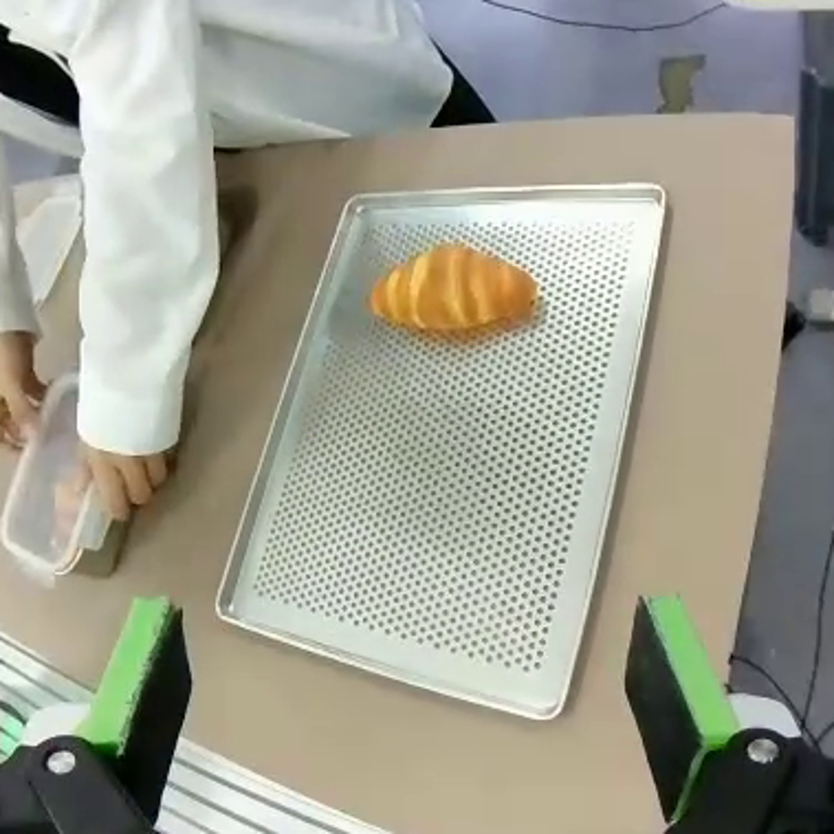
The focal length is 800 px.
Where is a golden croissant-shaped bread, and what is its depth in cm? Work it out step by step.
Position in the image: (454, 289)
Edges: (453, 245), (453, 331)
Size in pixels = 331 - 245 = 86 px
Real size ≈ 6.8 cm
Depth = focal length × real size / size in pixels = 800 × 6.8 / 86 = 63.3 cm
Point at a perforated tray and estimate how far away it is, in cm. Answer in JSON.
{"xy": [423, 522], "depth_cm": 59.3}
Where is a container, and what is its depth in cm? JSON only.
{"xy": [38, 531], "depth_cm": 76.1}
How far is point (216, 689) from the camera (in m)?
0.622
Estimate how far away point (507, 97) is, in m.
1.955
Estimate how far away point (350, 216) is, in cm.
74.6
